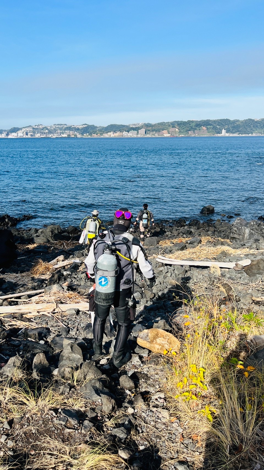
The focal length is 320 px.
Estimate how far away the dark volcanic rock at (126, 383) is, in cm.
473.4
